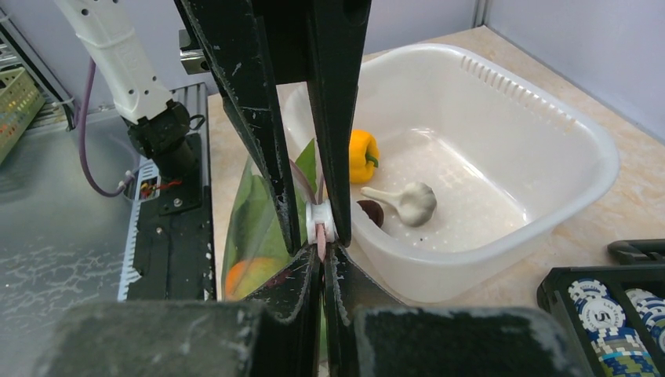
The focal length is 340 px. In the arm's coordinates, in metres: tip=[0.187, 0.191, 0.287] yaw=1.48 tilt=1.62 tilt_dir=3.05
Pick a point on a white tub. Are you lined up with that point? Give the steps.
White tub: at (514, 157)
Going straight down, the gripper lands at: (323, 237)
Error right in the picture ≈ 0.234 m
Error up in the picture ≈ 0.260 m
Picture right, in the arm's axes = (cos(yaw), sin(yaw)) = (cos(1.48), sin(1.48)) = (0.091, 0.996)
Picture up, in the arm's axes = (-sin(yaw), cos(yaw)) = (-0.996, 0.091)
Move = error right × picture right + error up × picture up = 0.234 × (0.091, 0.996) + 0.260 × (-0.996, 0.091) = (-0.238, 0.257) m
New position = tip + move = (0.187, 0.191) + (-0.238, 0.257) = (-0.051, 0.448) m
Length of the move = √((-0.238)² + 0.257²) = 0.350 m
Lined up (within 0.02 m)? 0.350 ≥ 0.02, so no
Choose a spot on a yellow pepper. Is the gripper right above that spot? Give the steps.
Yellow pepper: at (363, 149)
Going straight down, the gripper lands at: (323, 237)
Error right in the picture ≈ 0.031 m
Error up in the picture ≈ 0.297 m
Picture right, in the arm's axes = (cos(yaw), sin(yaw)) = (cos(1.48), sin(1.48)) = (0.091, 0.996)
Picture up, in the arm's axes = (-sin(yaw), cos(yaw)) = (-0.996, 0.091)
Move = error right × picture right + error up × picture up = 0.031 × (0.091, 0.996) + 0.297 × (-0.996, 0.091) = (-0.293, 0.058) m
New position = tip + move = (0.187, 0.191) + (-0.293, 0.058) = (-0.106, 0.249) m
Length of the move = √((-0.293)² + 0.058²) = 0.299 m
Lined up (within 0.02 m)? 0.299 ≥ 0.02, so no
